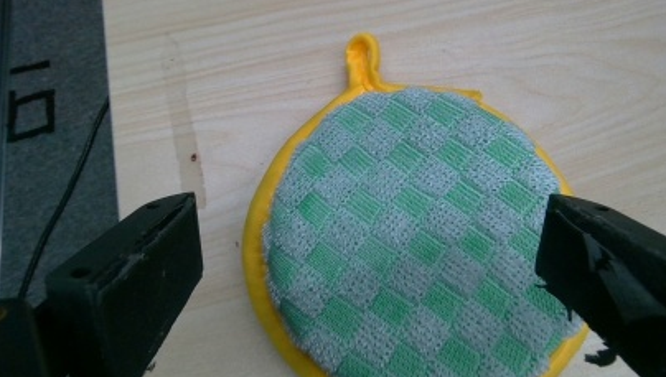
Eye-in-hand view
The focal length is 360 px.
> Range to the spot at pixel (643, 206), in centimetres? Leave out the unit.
14.3
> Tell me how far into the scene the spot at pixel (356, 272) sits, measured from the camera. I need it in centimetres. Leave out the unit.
11.0
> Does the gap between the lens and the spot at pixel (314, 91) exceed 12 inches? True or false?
false
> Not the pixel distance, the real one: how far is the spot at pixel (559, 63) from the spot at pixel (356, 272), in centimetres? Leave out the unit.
13.9
